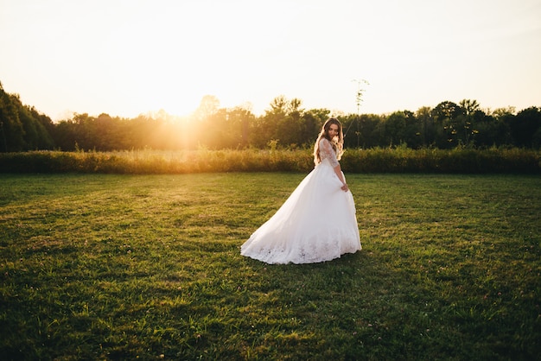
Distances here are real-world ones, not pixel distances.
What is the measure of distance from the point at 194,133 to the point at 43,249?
44.4 m

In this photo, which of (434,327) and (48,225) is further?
(48,225)

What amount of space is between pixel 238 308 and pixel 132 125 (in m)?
52.1

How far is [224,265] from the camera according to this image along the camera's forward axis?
206 inches

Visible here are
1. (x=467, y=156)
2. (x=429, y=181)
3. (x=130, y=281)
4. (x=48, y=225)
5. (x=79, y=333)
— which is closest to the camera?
(x=79, y=333)

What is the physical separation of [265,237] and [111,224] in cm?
438

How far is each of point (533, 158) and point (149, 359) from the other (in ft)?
73.2

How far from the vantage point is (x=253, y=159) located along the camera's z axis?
1927 centimetres

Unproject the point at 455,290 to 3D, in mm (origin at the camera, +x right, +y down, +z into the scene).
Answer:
(2677, 1599, 4328)

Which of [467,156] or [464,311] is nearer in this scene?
[464,311]

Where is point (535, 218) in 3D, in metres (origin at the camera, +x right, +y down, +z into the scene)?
(7.13, 1.04, 8.03)

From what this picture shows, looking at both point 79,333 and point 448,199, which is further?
point 448,199

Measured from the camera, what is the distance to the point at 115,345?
3.23 m

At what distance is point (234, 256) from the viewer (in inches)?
222

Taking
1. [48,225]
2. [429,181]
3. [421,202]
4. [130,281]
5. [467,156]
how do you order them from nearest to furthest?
[130,281] → [48,225] → [421,202] → [429,181] → [467,156]

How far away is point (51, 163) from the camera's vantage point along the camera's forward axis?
19.2m

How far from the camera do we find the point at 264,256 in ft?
17.9

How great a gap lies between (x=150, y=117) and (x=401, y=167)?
151ft

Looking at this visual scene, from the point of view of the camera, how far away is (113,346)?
10.6 ft

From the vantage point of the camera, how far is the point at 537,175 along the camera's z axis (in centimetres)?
1662

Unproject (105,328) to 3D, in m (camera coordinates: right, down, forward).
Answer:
(-1.95, 1.74, 3.51)

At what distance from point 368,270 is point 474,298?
4.82ft

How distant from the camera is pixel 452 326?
3.54 meters
